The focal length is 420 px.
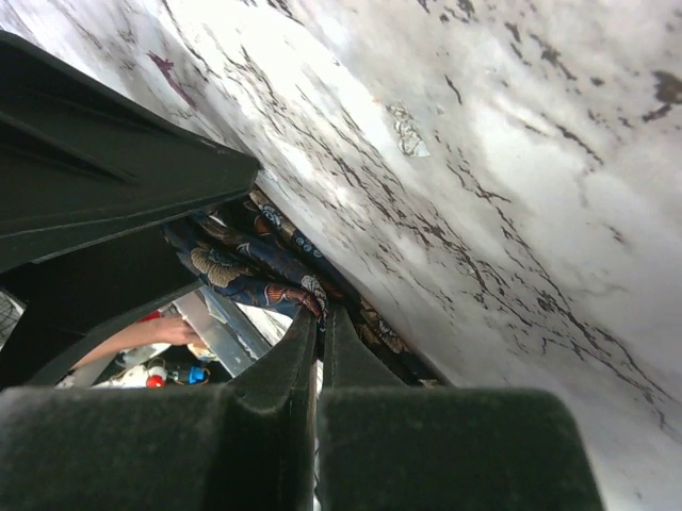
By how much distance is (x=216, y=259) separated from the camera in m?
0.151

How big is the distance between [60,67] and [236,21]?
61 mm

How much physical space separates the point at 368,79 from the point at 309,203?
0.056 m

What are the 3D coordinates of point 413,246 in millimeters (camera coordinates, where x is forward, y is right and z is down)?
(102, 17, -3)

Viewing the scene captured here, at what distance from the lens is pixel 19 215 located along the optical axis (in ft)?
0.354

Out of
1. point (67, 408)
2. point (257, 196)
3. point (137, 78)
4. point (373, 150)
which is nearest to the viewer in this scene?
point (67, 408)

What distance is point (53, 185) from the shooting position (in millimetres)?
115

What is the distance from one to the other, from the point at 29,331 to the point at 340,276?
4.64 inches

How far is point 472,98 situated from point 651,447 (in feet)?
0.255

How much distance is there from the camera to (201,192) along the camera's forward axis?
0.128 m

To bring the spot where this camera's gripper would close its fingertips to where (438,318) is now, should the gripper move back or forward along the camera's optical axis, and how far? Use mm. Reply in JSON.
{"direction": "back", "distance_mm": 34}

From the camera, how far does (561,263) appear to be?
0.072 metres

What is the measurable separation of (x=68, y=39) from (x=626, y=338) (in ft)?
0.943

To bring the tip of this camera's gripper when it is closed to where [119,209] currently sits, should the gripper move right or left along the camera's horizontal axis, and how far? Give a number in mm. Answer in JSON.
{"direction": "left", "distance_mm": 57}

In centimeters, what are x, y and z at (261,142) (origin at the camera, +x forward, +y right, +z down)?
(12.9, -2.5, -3.6)

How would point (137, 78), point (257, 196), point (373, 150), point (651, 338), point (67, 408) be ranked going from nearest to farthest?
point (67, 408), point (651, 338), point (373, 150), point (257, 196), point (137, 78)

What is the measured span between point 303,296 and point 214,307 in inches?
11.66

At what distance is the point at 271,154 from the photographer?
0.130 metres

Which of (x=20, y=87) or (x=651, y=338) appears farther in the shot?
(x=20, y=87)

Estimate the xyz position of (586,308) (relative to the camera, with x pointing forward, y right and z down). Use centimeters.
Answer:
(7.4, 4.3, 0.9)

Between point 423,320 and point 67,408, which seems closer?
point 67,408

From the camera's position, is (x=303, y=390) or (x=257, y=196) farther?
(x=257, y=196)

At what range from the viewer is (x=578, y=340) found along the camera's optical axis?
0.263 feet

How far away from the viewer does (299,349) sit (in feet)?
0.325

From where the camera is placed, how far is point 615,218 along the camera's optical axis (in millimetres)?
60

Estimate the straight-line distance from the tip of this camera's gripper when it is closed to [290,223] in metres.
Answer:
0.035

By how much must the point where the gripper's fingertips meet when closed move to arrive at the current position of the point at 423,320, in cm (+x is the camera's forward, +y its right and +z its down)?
(-2.8, 2.9, -0.1)
